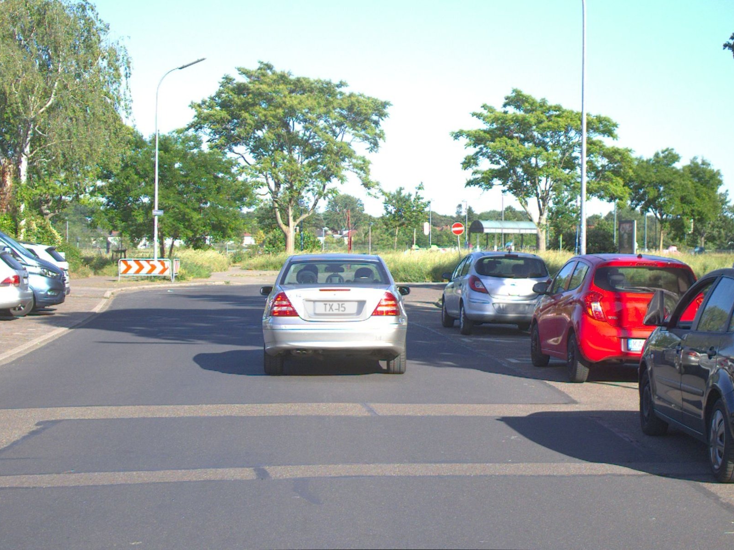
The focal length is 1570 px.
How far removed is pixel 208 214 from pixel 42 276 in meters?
34.9

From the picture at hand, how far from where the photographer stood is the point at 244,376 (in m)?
19.1

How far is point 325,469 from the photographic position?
11.3 m

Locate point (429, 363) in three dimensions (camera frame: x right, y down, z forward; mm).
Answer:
(825, 1161, 20849)

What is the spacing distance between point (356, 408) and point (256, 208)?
57553 millimetres

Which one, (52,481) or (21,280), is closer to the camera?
(52,481)

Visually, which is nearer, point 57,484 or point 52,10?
point 57,484

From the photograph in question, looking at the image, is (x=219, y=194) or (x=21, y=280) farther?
(x=219, y=194)

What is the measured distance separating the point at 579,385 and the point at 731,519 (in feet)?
28.6

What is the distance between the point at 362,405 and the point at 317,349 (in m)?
1.93

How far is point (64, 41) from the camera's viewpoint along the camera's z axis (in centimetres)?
6225

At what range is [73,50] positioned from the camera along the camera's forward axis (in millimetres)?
61431

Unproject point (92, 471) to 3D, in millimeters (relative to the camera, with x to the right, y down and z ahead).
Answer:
(-1921, 1374, 11050)

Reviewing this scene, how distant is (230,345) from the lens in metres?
24.7

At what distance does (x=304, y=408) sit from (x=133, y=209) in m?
64.4

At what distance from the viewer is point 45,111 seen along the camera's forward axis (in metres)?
60.9

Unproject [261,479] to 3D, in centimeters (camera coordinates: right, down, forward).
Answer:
(-72, 138, 1069)

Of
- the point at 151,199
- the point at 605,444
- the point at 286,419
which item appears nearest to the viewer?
the point at 605,444

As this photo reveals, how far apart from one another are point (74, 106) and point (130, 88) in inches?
255

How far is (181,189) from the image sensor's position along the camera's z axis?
70.5m

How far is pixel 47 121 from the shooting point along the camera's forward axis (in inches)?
2454

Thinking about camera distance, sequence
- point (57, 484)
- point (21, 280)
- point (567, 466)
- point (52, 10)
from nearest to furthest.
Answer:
point (57, 484) < point (567, 466) < point (21, 280) < point (52, 10)

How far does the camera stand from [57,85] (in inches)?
2368
